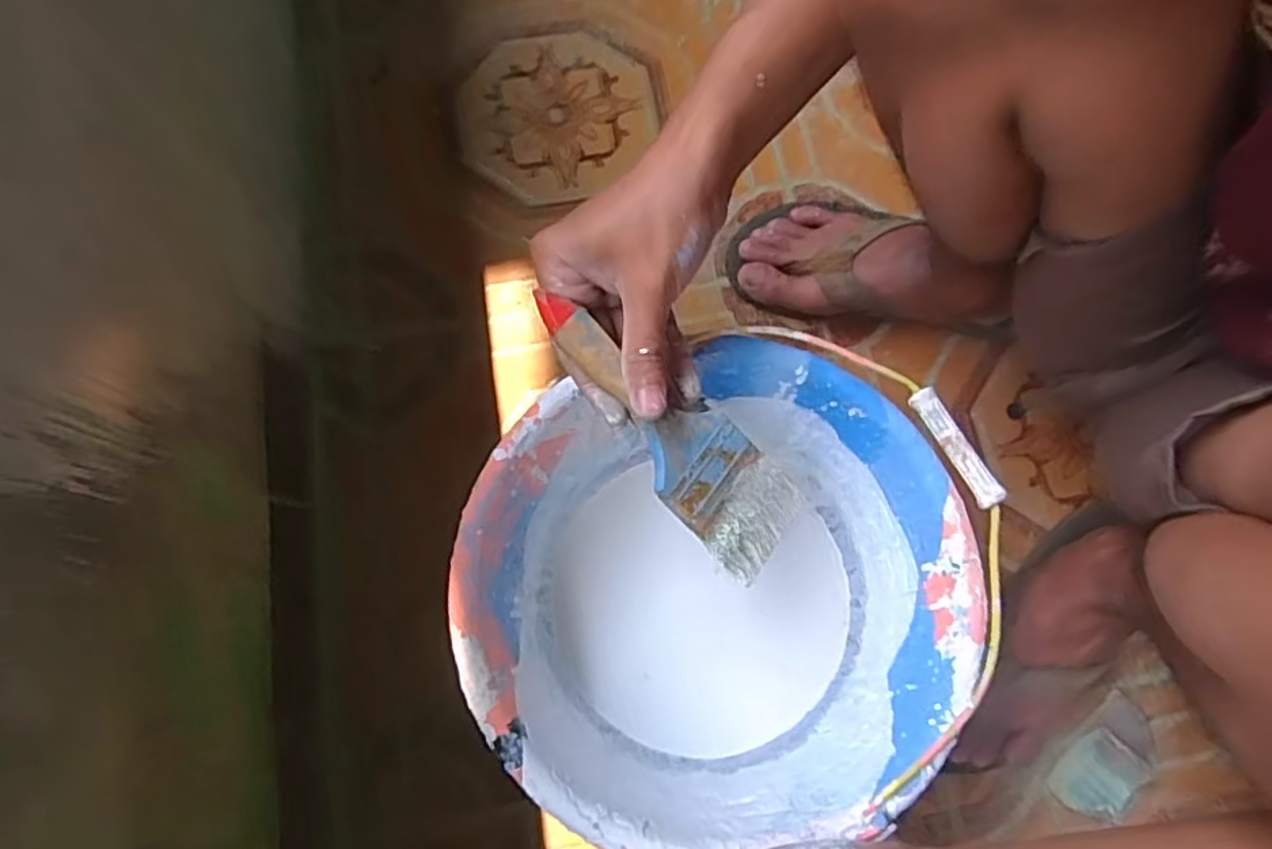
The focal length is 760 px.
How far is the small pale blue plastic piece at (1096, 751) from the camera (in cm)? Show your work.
Endpoints: (1145, 714), (1063, 808)
Real span ≈ 9.4 cm
Span in the image = √((1145 - 1063)² + (808 - 714)²) = 125 px
Depth = focal length × real span / span in the image = 760 × 9.4 / 125 = 57.2 cm
